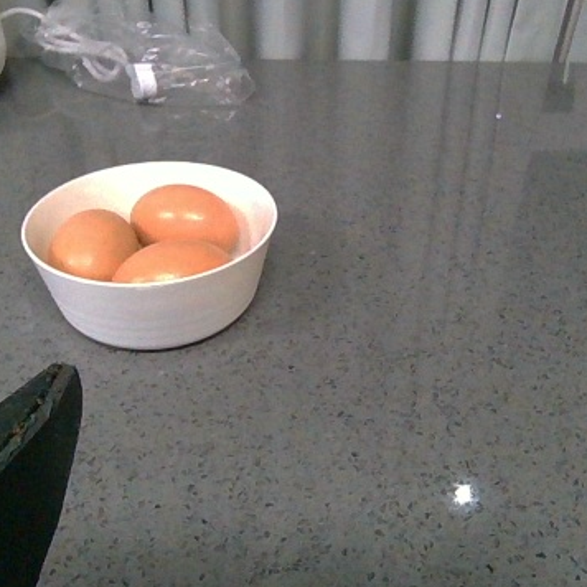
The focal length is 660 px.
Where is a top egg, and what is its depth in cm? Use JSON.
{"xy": [170, 213], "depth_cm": 32.9}
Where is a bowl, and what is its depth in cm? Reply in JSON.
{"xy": [180, 312], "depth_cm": 27.5}
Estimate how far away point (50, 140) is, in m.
0.509
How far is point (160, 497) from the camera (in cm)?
22.9
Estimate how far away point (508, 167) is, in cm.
47.4
